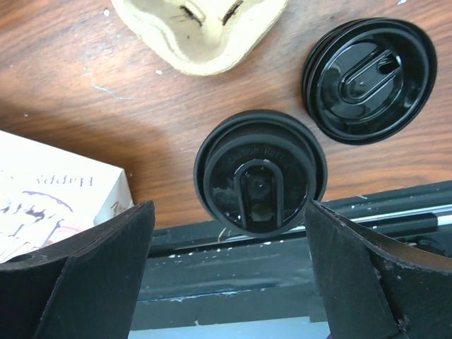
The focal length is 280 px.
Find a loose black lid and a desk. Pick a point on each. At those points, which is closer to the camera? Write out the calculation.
Loose black lid: pixel (367, 81), depth ≈ 21.2 cm
Desk: pixel (63, 92), depth ≈ 27.2 cm
Depths: 21.2 < 27.2
Closer to the camera: loose black lid
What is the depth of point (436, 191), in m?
0.276
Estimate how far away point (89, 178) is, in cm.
23.5
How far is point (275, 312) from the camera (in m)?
0.344
